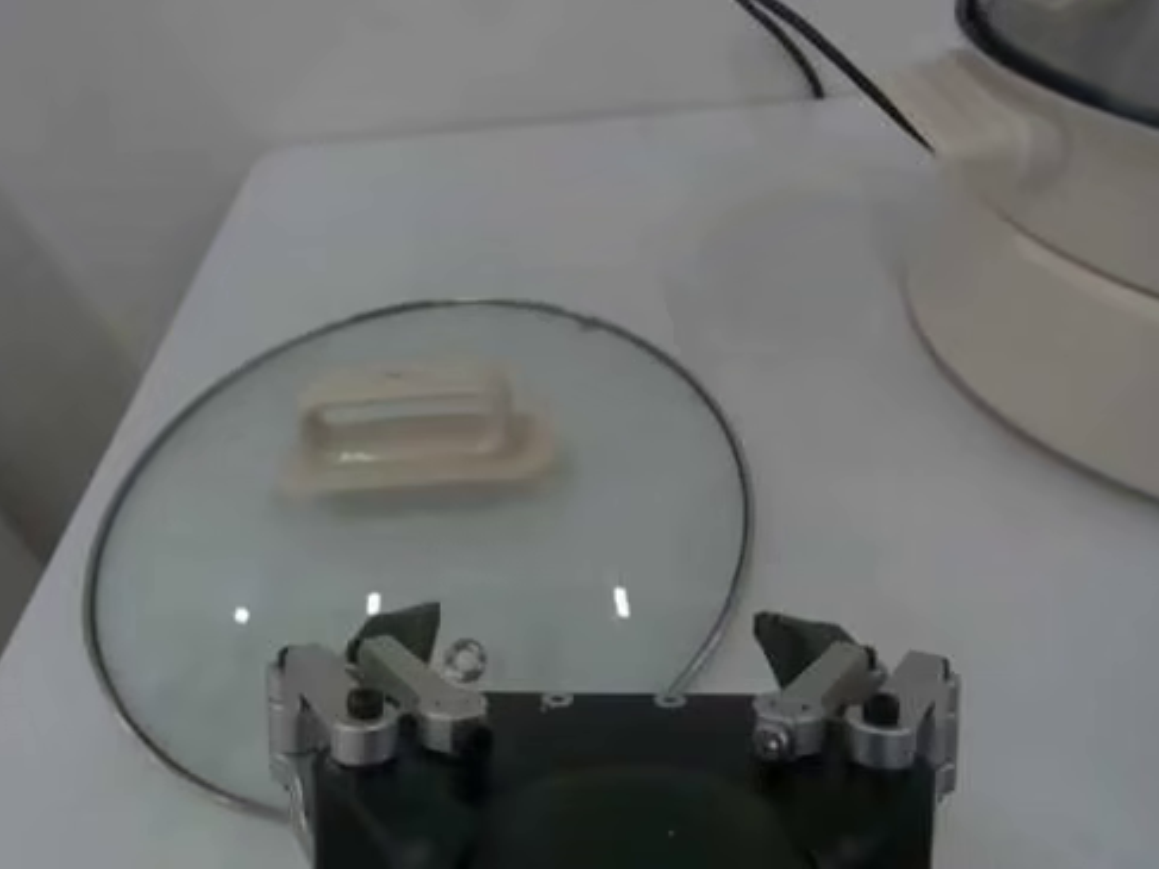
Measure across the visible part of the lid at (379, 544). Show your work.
Physical size ≈ 28.3 cm
Edges: (87, 633), (732, 438)
Size in the image = √((732 − 87)² + (633 − 438)²) = 674 px
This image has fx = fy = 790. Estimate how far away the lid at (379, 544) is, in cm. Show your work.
Depth = focal length × physical size ÷ size in the image = 790 × 28.3 ÷ 674 = 33.2 cm
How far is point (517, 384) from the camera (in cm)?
39.5
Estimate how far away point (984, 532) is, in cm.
32.1
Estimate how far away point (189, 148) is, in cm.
62.3
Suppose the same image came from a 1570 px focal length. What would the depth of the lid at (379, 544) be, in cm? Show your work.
Depth = focal length × physical size ÷ size in the image = 1570 × 28.3 ÷ 674 = 65.9 cm
